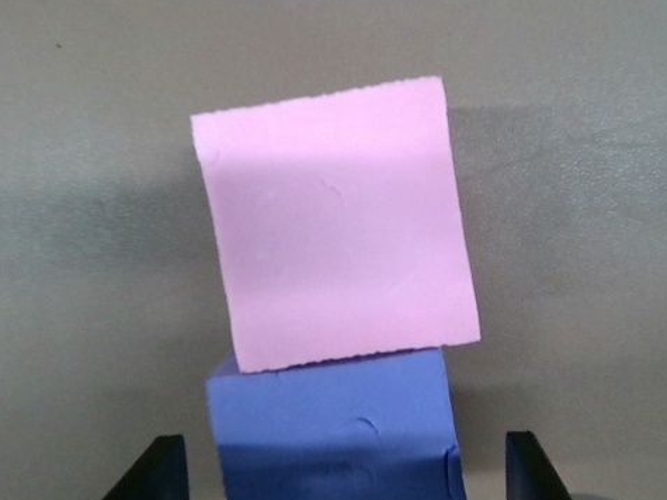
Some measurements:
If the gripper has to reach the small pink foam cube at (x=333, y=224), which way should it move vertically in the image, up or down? Up.
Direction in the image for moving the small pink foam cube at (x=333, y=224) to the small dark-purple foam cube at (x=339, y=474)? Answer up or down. Down.
